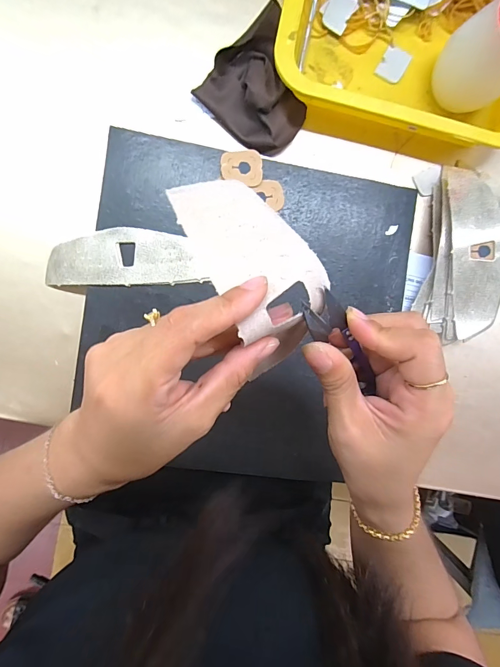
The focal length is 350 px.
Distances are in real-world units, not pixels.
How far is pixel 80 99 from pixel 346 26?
0.268 meters

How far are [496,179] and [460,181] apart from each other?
0.064m

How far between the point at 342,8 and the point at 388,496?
0.435 m

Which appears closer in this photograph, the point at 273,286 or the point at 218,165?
the point at 273,286

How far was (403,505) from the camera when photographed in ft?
0.699

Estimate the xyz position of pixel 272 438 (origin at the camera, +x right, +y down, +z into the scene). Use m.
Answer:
(0.023, 0.105, 0.350)

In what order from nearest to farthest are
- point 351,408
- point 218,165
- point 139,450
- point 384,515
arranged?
point 139,450
point 351,408
point 384,515
point 218,165

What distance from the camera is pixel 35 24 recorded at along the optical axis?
0.320 meters

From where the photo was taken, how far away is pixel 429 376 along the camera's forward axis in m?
0.165

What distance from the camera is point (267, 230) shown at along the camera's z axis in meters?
0.168

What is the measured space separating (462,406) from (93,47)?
524mm

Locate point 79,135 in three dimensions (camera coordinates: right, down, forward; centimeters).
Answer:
(-16.0, -18.7, 32.8)

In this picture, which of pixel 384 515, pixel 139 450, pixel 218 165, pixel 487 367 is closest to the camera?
pixel 139 450

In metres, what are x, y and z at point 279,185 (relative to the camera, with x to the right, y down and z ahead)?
(0.028, -0.140, 0.330)

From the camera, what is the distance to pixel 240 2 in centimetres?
33.9

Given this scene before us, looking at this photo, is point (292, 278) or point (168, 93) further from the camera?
point (168, 93)

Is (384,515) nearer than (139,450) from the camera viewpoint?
No

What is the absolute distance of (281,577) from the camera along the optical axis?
0.761 feet

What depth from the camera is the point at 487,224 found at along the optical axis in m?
0.333

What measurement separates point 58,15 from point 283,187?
0.853ft

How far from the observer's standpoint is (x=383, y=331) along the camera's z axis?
0.568 ft

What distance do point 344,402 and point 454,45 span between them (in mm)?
358

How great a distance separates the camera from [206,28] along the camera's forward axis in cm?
33.7
